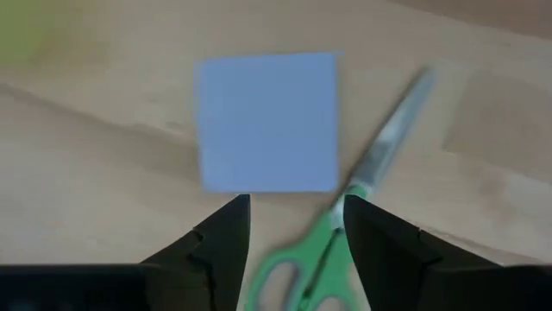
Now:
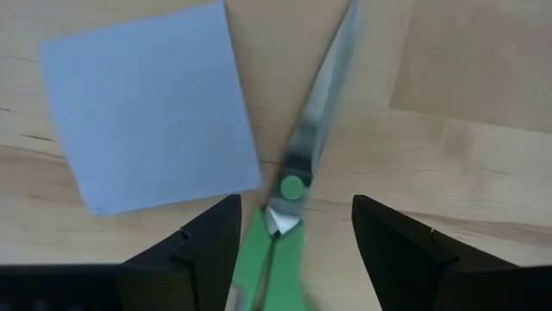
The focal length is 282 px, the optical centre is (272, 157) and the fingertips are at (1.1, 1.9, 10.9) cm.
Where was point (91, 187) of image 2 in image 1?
[212, 169]
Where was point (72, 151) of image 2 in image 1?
[203, 142]
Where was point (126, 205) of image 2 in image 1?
[232, 187]
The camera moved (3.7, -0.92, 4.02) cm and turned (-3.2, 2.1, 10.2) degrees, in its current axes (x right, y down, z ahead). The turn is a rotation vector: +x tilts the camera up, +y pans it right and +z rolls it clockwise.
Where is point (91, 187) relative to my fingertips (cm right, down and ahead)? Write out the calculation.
In image 1: (212, 169)
Lens distortion: small
Without the rotation = (212, 169) rotated by (3.2, -2.1, -10.2) degrees = (203, 165)
Parallax in x = 203 - 91 = 112 px
Pixels from centre = 203 - 272 = -69 px
Depth = (focal length * move right - pixels from centre * move ahead) / parallax = (282 * 3.7 - (-69) * 4.02) / 112 = (1043.4 - (-277.38)) / 112 = 1320.78 / 112 = 11.8 cm
Right of the camera = (x - centre x) * depth / focal length = (91 - 272) * 11.8 / 282 = -7.6 cm
Down from the camera = (y - centre y) * depth / focal length = (187 - 157) * 11.8 / 282 = 1.3 cm
Offset = (right, down, depth) - fingertips = (-7.6, 1.3, 11.8) - (1.1, 1.9, 10.9) = (-8.7, -0.6, 0.9) cm
Would closing now pinch that exact spot? no
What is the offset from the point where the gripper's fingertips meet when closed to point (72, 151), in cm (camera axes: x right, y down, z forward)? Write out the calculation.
In image 1: (203, 142)
Lens distortion: small
Without the rotation = (203, 142) rotated by (3.2, -2.1, -10.2) degrees = (189, 140)
Parallax in x = 189 - 72 = 117 px
Pixels from centre = 189 - 272 = -83 px
Depth = (focal length * move right - pixels from centre * move ahead) / parallax = (282 * 3.7 - (-83) * 4.02) / 117 = (1043.4 - (-333.66)) / 117 = 1377.06 / 117 = 11.8 cm
Right of the camera = (x - centre x) * depth / focal length = (72 - 272) * 11.8 / 282 = -8.4 cm
Down from the camera = (y - centre y) * depth / focal length = (151 - 157) * 11.8 / 282 = -0.3 cm
Offset = (right, down, depth) - fingertips = (-8.4, -0.3, 11.8) - (1.1, 1.9, 10.9) = (-9.5, -2.2, 0.9) cm
Would closing now pinch that exact spot? no
